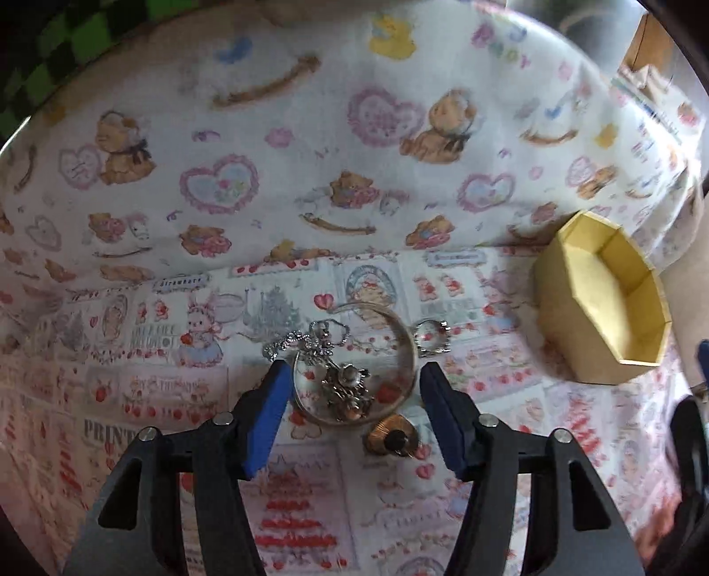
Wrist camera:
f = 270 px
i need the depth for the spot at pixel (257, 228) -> 12.9 centimetres, roughly.
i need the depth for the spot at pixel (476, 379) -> 12.6 centimetres, roughly.
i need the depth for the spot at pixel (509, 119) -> 8.3 centimetres, roughly.
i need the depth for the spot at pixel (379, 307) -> 14.4 centimetres, roughly.
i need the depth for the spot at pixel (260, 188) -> 10.7 centimetres, roughly.
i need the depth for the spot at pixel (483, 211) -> 13.8 centimetres, roughly.
